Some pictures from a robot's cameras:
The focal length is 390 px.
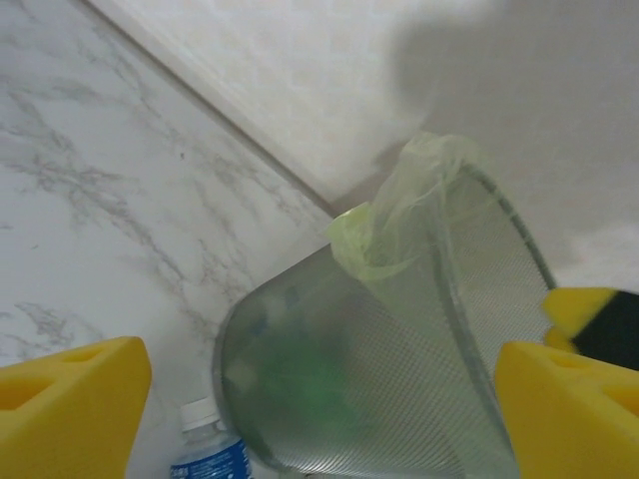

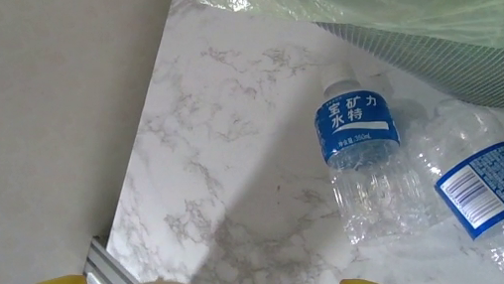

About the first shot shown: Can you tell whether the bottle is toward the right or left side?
left
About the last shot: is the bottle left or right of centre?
right
